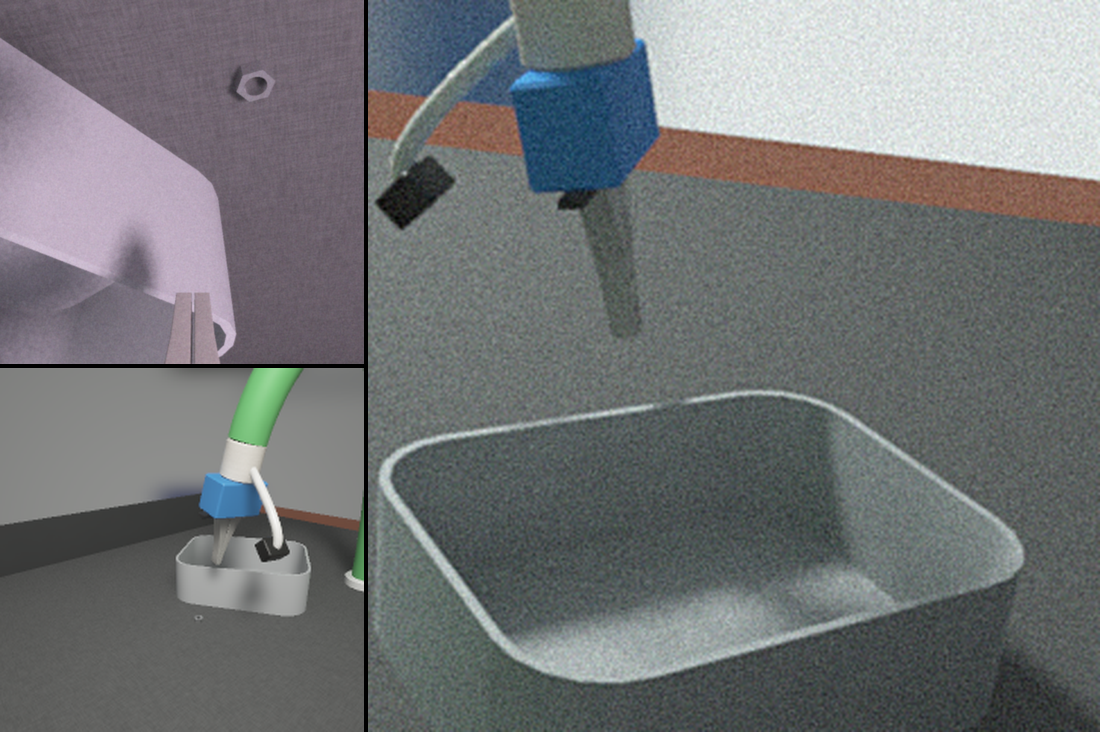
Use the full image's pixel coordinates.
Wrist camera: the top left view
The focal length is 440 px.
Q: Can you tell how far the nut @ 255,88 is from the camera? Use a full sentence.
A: Measured from the camera, the nut @ 255,88 is 209 mm away.
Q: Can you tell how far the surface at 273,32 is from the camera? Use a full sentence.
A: Measured from the camera, the surface at 273,32 is 191 mm away.
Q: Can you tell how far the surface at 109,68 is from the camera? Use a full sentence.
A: Measured from the camera, the surface at 109,68 is 201 mm away.
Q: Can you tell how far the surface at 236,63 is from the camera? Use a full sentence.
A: Measured from the camera, the surface at 236,63 is 202 mm away.
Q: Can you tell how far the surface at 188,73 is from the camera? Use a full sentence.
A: Measured from the camera, the surface at 188,73 is 205 mm away.
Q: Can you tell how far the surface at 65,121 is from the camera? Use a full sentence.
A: Measured from the camera, the surface at 65,121 is 191 mm away.
